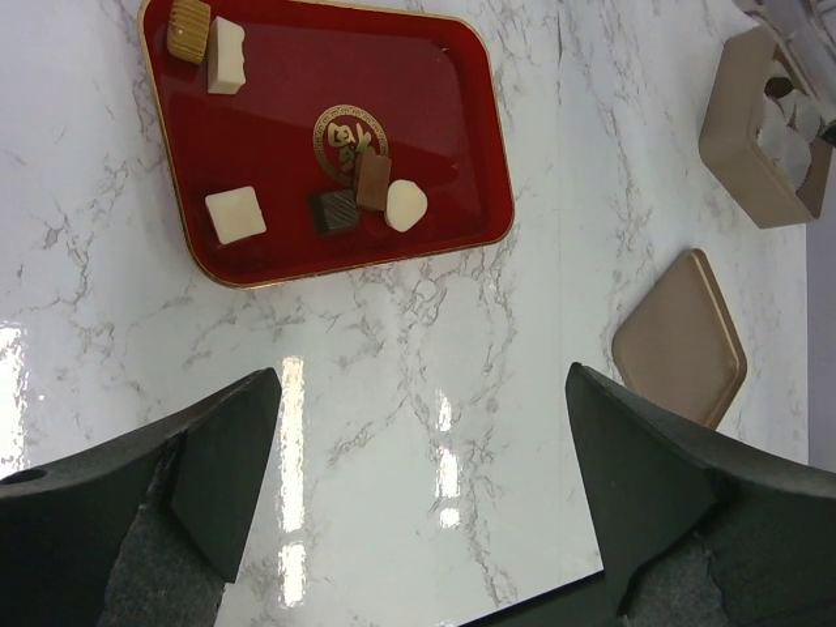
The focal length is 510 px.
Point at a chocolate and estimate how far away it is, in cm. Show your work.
Location: (335, 208)
Opposite edges: (313, 217), (355, 208)
Size in the image = √((355 - 313)² + (217 - 208)²) = 43 px
True size ≈ 2.7 cm
Depth = focal length × true size / size in the image = 510 × 2.7 / 43 = 32.0 cm
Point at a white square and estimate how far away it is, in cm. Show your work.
Location: (233, 209)
Opposite edges: (228, 191), (243, 238)
Size in the image = √((243 - 228)² + (238 - 191)²) = 49 px
True size ≈ 2.7 cm
Depth = focal length × true size / size in the image = 510 × 2.7 / 49 = 28.1 cm
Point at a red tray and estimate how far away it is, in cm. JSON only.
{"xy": [396, 81], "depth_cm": 36.6}
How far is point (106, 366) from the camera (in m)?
0.269
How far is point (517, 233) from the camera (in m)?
0.428
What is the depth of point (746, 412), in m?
0.633
